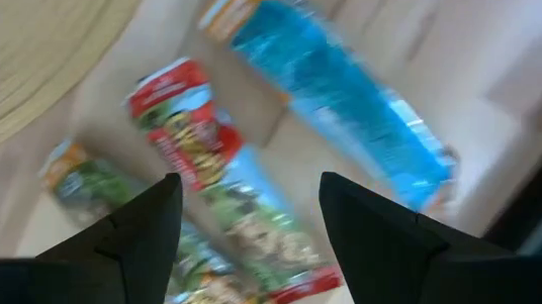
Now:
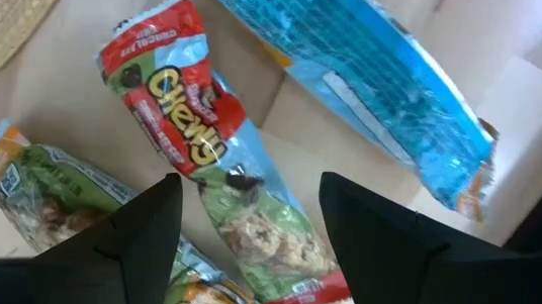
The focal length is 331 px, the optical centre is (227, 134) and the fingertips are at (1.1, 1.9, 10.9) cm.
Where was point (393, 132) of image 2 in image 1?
[372, 157]
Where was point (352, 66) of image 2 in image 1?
[338, 105]
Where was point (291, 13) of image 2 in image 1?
[291, 65]
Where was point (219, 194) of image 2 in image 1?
[225, 206]
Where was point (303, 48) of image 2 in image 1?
[301, 90]
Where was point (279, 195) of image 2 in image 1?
[274, 204]
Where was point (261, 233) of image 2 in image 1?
[259, 235]
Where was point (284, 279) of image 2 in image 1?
[281, 272]
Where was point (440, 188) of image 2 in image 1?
[410, 200]
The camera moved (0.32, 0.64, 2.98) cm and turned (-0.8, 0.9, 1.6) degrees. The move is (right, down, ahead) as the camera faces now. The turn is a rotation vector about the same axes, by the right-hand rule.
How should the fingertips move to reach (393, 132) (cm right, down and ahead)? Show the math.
Match in image 1: (372, 157)
Lens distortion: small
Without the rotation = (372, 157) rotated by (0.8, -0.9, -1.6) degrees = (366, 148)
Shift in x = 366 − 393 = -27 px
Pixels from centre = 366 − 227 = 139 px
Depth = (focal length × move right − pixels from centre × move ahead) / shift = (331 × 0.32 − 139 × 2.98) / (-27) = (105.92 − 414.22) / (-27) = -308.3 / (-27) = 11.4 cm
Right of the camera = (x − centre x) × depth / focal length = (393 − 227) × 11.4 / 331 = 5.7 cm
Down from the camera = (y − centre y) × depth / focal length = (132 − 134) × 11.4 / 331 = -0.1 cm
From the fingertips = (right, down, depth) − fingertips = (5.7, -0.1, 11.4) − (1.1, 1.9, 10.9) = (4.6, -2.0, 0.5) cm
Would the fingertips close on that exact spot? maybe
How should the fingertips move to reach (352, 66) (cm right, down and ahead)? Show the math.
Match in image 1: (338, 105)
Lens distortion: small
Without the rotation = (338, 105) rotated by (0.8, -0.9, -1.6) degrees = (331, 97)
Shift in y = 97 − 66 = 31 px
Pixels from centre = 97 − 134 = -37 px
Depth = (focal length × move down − pixels from centre × move ahead) / shift = (331 × 0.64 − (-37) × 2.98) / 31 = (211.84 − (-110.26)) / 31 = 322.1 / 31 = 10.4 cm
Right of the camera = (x − centre x) × depth / focal length = (352 − 227) × 10.4 / 331 = 3.9 cm
Down from the camera = (y − centre y) × depth / focal length = (66 − 134) × 10.4 / 331 = -2.1 cm
From the fingertips = (right, down, depth) − fingertips = (3.9, -2.1, 10.4) − (1.1, 1.9, 10.9) = (2.8, -4.0, -0.5) cm
Would the fingertips close on that exact spot? no
